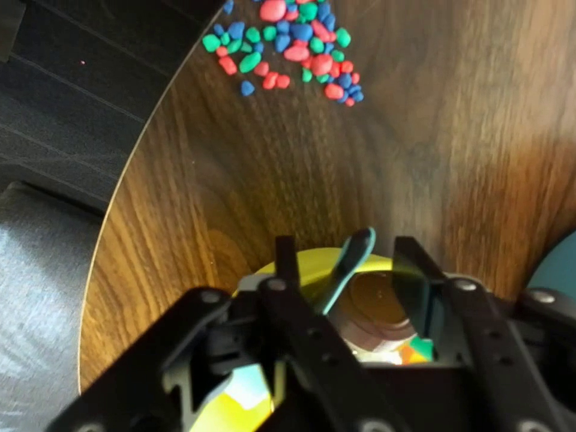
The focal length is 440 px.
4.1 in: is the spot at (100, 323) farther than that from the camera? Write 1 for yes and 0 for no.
1
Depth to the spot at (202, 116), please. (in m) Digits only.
0.205
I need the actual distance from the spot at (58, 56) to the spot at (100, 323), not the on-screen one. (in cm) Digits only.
96.6
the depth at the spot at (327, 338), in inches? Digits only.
3.7
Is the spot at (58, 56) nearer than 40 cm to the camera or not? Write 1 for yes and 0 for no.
0
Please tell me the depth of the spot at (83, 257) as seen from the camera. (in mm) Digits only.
949
